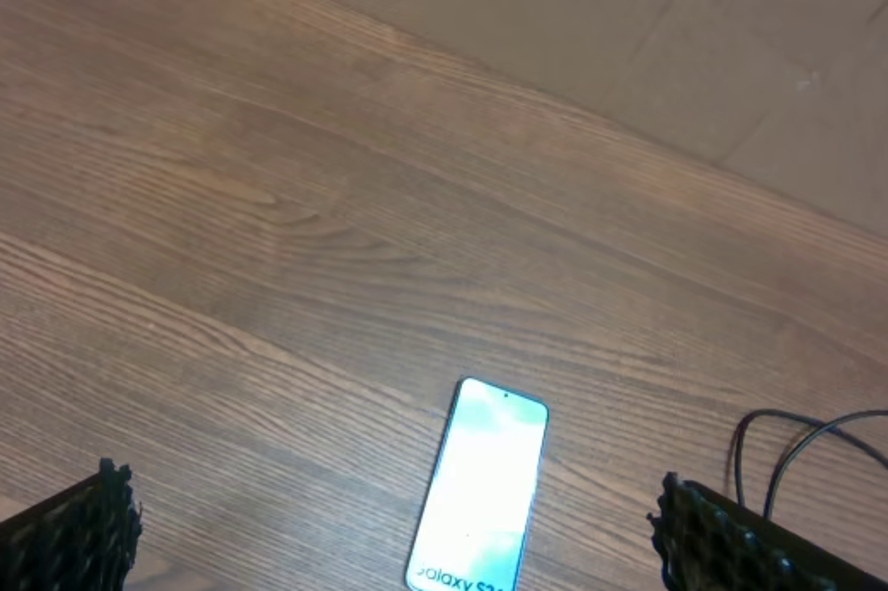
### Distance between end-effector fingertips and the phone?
I'd put it at 32.9 cm.

